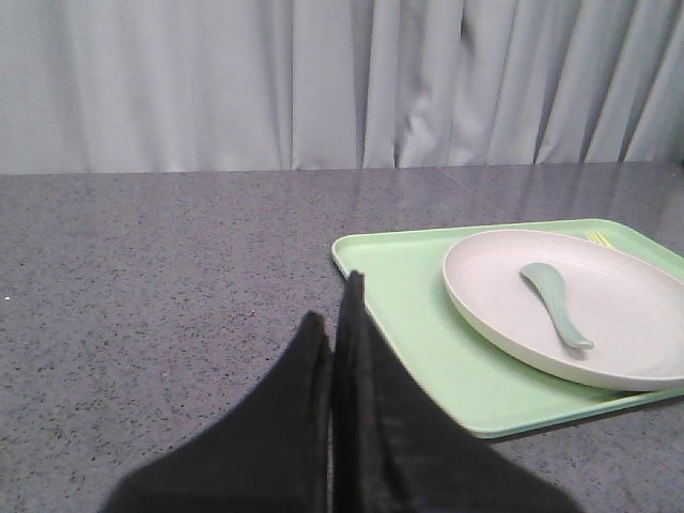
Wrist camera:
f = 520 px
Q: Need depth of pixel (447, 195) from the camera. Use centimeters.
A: about 71.2 cm
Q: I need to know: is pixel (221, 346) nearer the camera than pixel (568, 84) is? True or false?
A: true
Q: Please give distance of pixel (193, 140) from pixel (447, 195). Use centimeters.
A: about 34.5 cm
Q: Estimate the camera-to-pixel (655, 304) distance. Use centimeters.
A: about 47.4 cm
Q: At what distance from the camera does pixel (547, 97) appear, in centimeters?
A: about 84.5 cm
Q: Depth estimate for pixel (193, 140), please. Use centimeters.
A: about 69.1 cm
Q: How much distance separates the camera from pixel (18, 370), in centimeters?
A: about 34.9 cm
